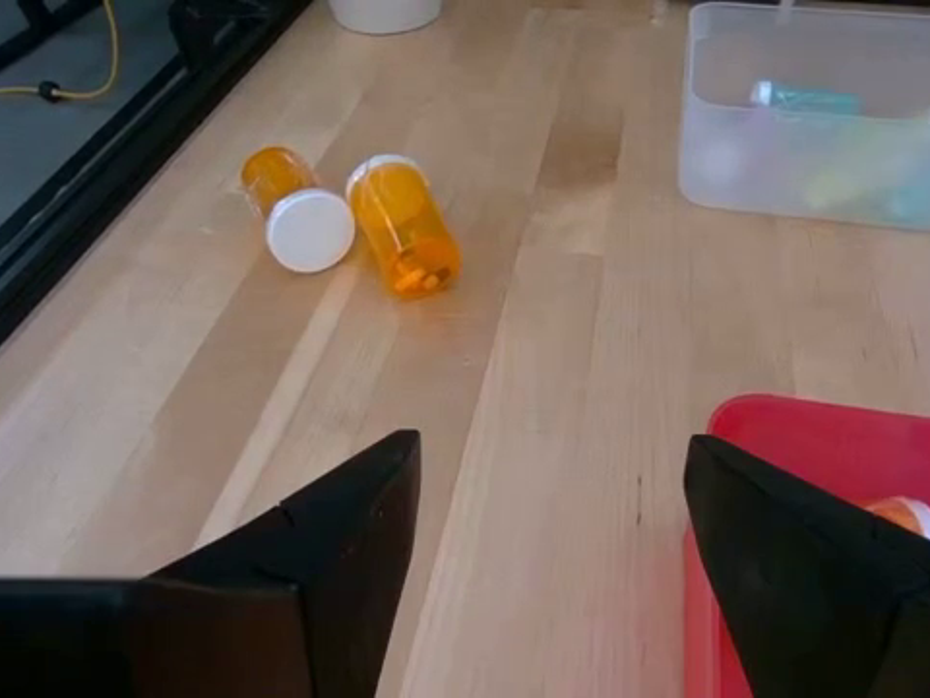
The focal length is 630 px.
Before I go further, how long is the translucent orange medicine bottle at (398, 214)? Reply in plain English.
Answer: It's 7.7 centimeters long.
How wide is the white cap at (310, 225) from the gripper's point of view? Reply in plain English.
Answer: roughly 4.4 centimeters
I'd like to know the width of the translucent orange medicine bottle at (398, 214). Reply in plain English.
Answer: I'd estimate 3.8 centimeters.
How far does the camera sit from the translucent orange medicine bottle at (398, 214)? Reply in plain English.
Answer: Maybe 31.5 centimeters.
